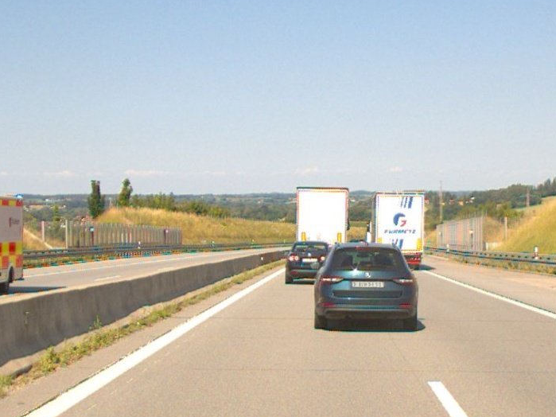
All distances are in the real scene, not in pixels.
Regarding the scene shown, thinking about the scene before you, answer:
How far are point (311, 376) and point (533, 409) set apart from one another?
3.48 m

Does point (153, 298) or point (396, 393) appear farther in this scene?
point (153, 298)

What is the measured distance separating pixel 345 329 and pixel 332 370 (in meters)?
7.00

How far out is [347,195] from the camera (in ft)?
208

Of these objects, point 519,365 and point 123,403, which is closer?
point 123,403

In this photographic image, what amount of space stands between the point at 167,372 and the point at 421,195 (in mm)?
52853

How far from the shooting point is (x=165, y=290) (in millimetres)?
28366

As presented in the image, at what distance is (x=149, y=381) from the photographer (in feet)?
46.0

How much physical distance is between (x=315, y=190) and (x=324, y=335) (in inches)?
1701

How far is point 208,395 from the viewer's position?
41.6ft

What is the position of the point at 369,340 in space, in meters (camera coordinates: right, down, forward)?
(1.41, 1.95, 19.84)

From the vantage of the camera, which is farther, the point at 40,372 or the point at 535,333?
the point at 535,333

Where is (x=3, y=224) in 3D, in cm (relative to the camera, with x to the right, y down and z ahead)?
(-829, 48, 3950)

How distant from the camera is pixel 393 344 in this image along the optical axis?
18.9m

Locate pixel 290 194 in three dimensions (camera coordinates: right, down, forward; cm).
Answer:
(65, -64, 6384)

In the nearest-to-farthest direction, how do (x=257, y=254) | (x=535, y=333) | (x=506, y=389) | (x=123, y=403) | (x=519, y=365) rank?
(x=123, y=403) → (x=506, y=389) → (x=519, y=365) → (x=535, y=333) → (x=257, y=254)

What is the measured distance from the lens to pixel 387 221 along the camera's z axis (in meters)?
67.1

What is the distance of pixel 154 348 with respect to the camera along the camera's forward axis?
1811cm

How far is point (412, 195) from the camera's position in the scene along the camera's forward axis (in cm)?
6710

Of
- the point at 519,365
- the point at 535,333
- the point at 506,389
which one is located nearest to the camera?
the point at 506,389

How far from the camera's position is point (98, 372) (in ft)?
49.0

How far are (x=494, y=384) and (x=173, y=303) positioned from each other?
14626 millimetres

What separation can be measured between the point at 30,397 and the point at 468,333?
10254 millimetres
